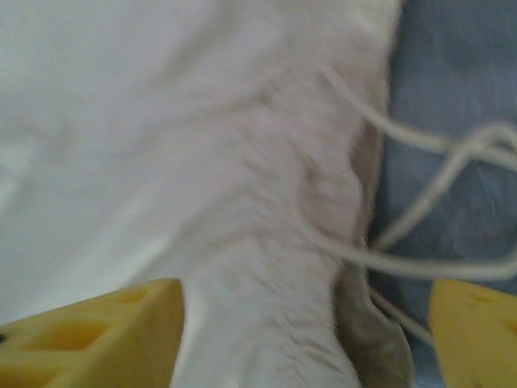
Query: If the robot grabbed the drawstring at column 460, row 157 when it meant to grab the waistband at column 313, row 208, did it err to the left or right? Answer in JSON.
Result: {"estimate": "right"}
Query: After a vertical flip of this frame, where would the drawstring at column 460, row 157 appear: right or left? Answer in JSON.
Result: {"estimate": "right"}
